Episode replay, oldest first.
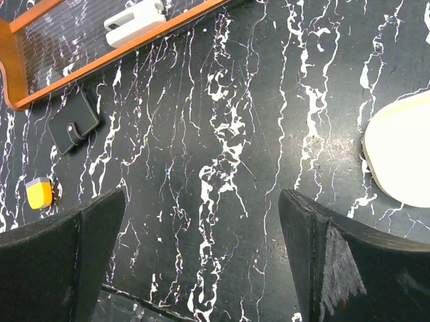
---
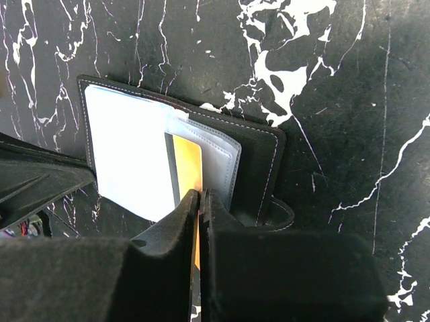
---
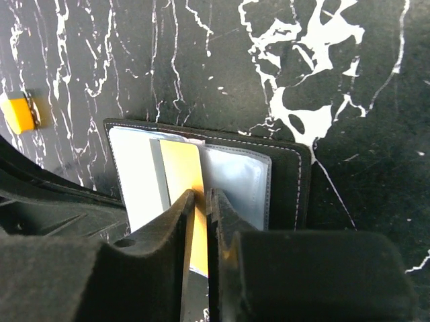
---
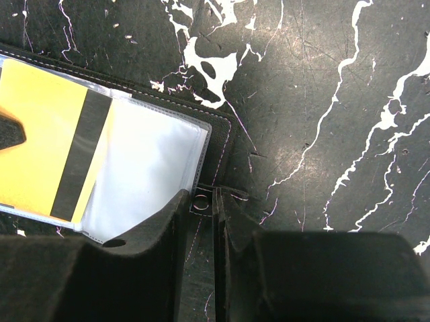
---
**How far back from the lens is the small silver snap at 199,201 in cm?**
Estimated at 15.6 centimeters.

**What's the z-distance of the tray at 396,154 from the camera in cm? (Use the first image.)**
Around 27.7 centimeters.

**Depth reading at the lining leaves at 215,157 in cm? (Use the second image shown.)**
14.3 centimeters.

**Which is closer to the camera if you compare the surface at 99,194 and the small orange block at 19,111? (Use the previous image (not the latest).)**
The surface at 99,194, by the look of it.

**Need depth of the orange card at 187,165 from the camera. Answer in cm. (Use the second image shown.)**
15.7 centimeters or so.

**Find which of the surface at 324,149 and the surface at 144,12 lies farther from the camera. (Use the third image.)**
The surface at 144,12 is more distant.

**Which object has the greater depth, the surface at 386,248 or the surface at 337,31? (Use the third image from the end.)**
The farther one is the surface at 386,248.

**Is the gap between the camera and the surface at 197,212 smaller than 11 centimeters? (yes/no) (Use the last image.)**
no

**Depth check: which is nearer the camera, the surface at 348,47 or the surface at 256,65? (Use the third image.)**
The surface at 348,47 is in front.

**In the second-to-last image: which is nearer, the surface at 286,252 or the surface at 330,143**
It looks like the surface at 286,252 is nearer.

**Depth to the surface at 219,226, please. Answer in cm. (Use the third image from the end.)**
Around 8.9 centimeters.

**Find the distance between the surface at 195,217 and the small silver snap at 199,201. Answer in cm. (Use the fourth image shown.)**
About 1.4 centimeters.

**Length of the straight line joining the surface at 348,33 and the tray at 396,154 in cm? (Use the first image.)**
The distance is about 15.1 centimeters.

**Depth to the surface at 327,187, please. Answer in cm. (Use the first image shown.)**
Close to 30.6 centimeters.

